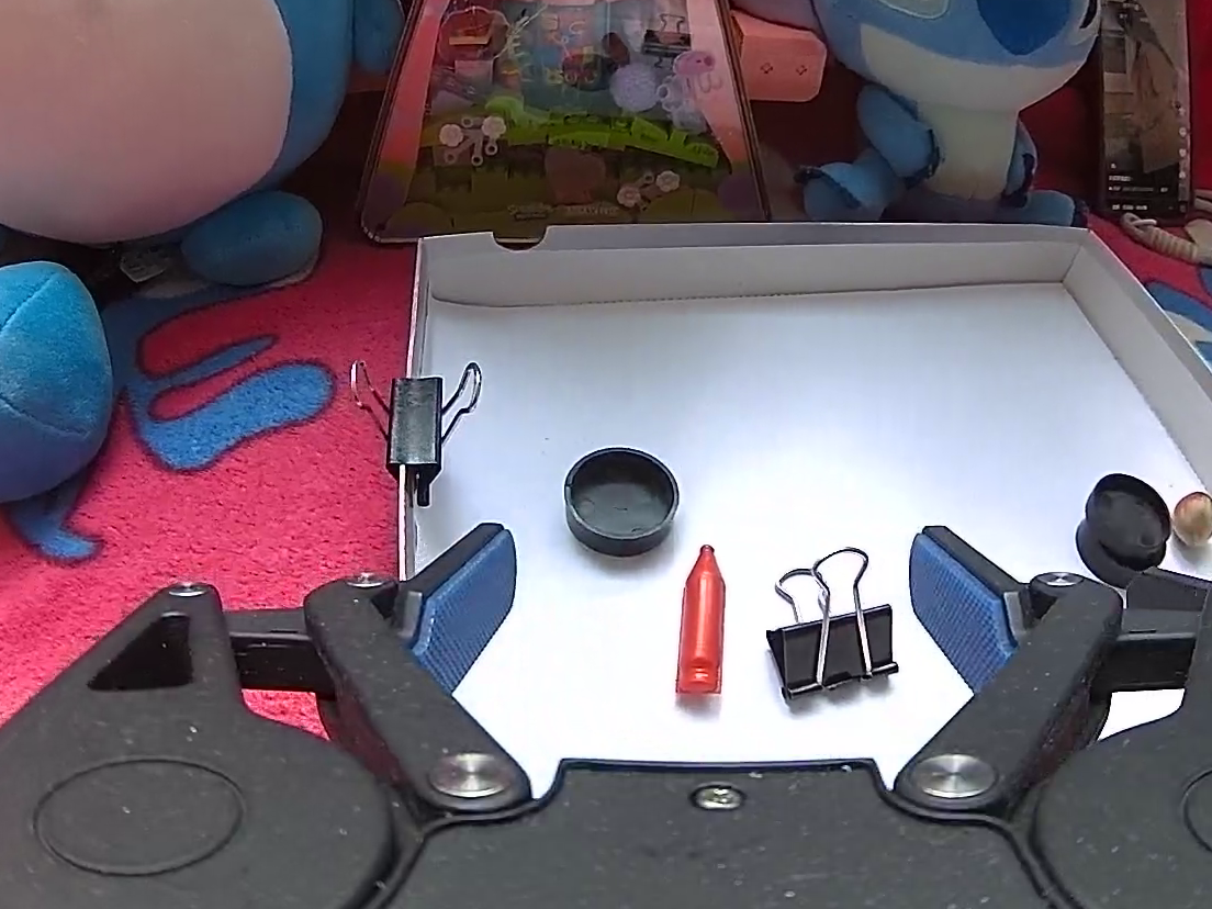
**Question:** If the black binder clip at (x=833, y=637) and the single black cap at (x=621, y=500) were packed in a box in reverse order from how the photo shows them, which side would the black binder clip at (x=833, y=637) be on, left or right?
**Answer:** left

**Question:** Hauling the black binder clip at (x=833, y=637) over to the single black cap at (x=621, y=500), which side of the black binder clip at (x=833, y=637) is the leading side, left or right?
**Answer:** left

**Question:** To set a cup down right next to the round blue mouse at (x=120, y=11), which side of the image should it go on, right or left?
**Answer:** left

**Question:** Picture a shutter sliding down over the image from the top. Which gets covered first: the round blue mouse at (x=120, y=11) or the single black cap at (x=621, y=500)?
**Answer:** the round blue mouse

